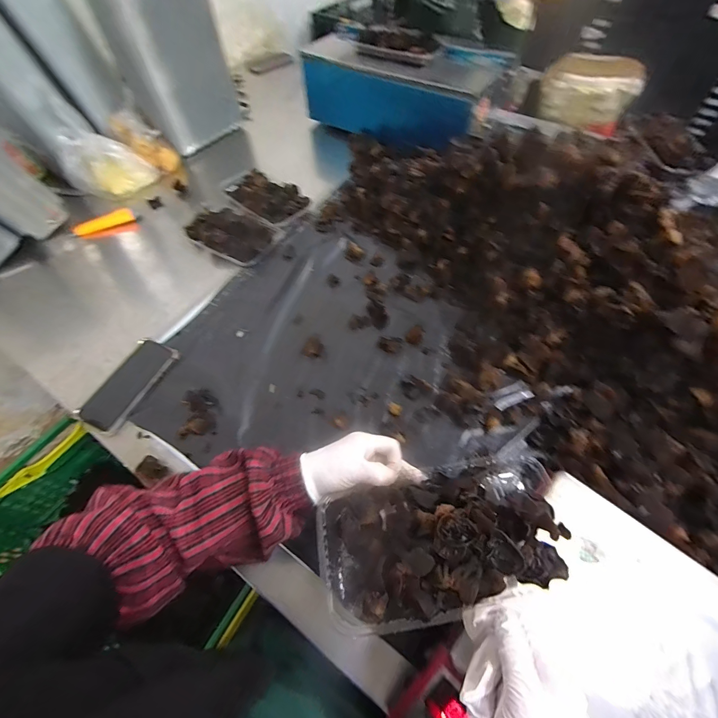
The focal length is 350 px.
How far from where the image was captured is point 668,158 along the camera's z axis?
0.800m

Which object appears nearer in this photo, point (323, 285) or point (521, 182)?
point (521, 182)

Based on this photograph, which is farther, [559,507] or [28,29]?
[28,29]

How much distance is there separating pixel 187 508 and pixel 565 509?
1.332 ft

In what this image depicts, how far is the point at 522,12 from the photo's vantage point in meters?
1.007

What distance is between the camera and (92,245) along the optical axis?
2.715ft

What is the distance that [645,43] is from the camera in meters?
1.707

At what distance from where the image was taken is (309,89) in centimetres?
98.1

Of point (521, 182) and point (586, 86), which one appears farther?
point (586, 86)

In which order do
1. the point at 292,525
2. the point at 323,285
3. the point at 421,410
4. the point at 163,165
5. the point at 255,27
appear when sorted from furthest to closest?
the point at 255,27
the point at 163,165
the point at 323,285
the point at 421,410
the point at 292,525

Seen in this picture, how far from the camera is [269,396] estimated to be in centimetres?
56.4

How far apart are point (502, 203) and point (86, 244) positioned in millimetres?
918

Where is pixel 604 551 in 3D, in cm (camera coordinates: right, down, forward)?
(26.1, 20.5, 36.9)

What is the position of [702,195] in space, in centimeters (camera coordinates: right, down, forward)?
(79.2, -37.7, 79.9)

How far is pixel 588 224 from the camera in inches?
21.67

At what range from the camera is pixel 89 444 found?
90.3cm

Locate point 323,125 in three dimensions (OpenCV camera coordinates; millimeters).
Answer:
(-107, -706, 1052)

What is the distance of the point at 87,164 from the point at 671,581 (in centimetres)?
126.9

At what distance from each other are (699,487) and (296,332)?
0.615 meters

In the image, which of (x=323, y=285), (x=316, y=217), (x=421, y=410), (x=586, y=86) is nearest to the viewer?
(x=421, y=410)

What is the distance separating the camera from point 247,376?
58.4 cm

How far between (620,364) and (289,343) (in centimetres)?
51.7

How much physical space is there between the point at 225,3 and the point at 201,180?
67.9cm
